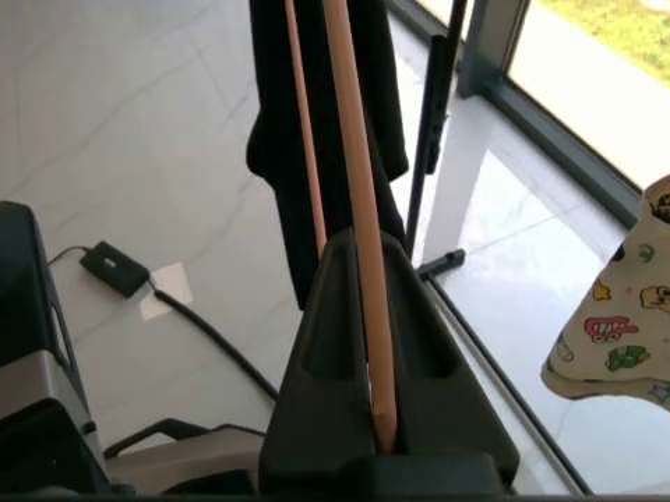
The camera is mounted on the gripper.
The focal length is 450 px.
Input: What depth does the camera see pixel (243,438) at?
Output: 90.3 cm
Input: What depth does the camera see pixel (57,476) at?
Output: 35.9 cm
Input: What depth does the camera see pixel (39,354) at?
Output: 36.7 cm
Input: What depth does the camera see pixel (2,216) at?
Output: 44.8 cm
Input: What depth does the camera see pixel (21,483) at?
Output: 35.4 cm
